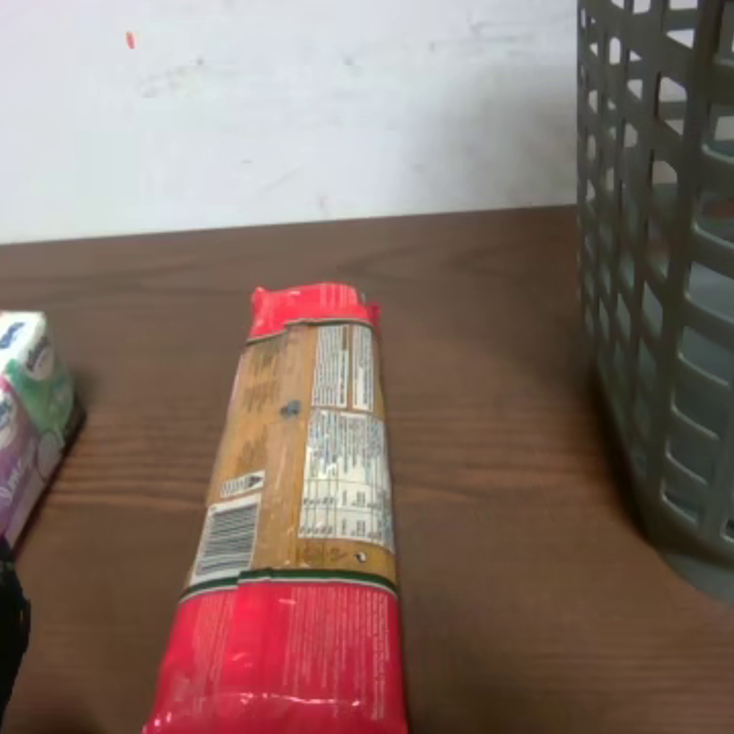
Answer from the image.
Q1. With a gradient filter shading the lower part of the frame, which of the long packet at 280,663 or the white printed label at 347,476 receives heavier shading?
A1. The long packet.

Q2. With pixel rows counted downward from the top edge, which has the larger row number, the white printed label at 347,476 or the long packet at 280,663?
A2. The long packet.

